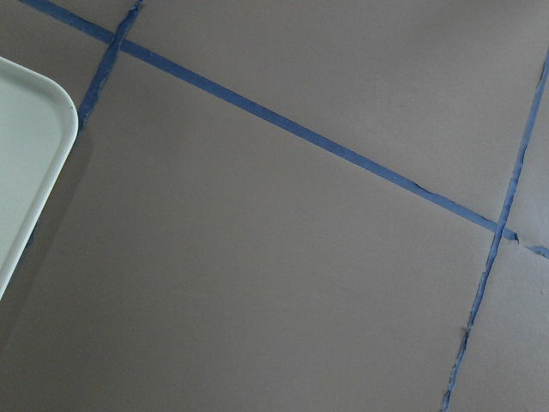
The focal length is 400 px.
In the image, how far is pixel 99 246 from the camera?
0.994 feet

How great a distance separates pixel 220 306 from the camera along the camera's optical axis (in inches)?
12.95

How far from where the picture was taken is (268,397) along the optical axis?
13.35 inches

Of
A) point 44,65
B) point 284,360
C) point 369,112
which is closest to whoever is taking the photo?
point 44,65

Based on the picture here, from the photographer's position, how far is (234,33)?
33.6cm

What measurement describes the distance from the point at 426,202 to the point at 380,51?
15.1 centimetres

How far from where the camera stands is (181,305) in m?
0.32

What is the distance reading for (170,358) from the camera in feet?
1.04

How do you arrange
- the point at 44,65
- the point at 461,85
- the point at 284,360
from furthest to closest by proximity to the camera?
the point at 461,85 → the point at 284,360 → the point at 44,65

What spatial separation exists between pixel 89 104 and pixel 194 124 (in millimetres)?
79

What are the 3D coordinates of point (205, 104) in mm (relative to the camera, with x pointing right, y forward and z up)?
(-57, 328, 86)

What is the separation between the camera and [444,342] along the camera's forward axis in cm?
39.2

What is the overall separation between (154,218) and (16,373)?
147 mm

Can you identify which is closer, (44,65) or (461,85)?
(44,65)

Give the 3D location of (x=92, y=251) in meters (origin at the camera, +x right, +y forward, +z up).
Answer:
(-0.138, 0.301, -0.033)

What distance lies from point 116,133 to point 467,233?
13.42 inches

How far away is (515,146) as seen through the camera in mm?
423

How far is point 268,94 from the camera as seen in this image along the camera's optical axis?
34.4 centimetres

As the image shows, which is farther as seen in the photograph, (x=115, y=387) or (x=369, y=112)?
(x=369, y=112)

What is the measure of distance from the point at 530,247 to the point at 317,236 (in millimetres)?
247

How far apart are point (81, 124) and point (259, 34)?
16.3cm

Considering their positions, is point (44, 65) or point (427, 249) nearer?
point (44, 65)

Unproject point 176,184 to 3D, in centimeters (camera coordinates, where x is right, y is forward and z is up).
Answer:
(-7.9, 32.0, 1.9)
